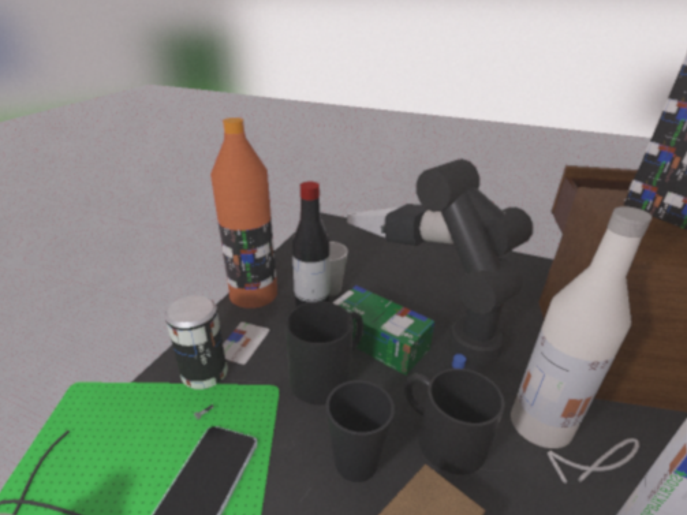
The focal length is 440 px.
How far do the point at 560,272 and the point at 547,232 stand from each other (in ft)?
6.33

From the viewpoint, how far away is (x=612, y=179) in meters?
0.80

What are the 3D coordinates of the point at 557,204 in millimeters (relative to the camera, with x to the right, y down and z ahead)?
(388, -95, 828)

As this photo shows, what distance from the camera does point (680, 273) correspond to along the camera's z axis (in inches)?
19.86

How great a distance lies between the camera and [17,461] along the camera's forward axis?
1.21 metres

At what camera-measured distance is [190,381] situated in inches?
23.44

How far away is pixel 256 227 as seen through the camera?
697 mm

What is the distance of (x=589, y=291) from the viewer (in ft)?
1.48

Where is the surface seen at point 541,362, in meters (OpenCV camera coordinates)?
(0.225, 0.121, 0.507)

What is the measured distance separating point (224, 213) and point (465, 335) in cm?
41.3

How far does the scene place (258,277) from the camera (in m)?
0.74

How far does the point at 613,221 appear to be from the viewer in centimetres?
42.4

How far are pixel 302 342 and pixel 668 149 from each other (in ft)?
1.68

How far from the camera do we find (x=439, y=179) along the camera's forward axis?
0.60m

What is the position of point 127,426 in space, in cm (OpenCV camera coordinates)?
(-28.1, 22.1, 54.9)
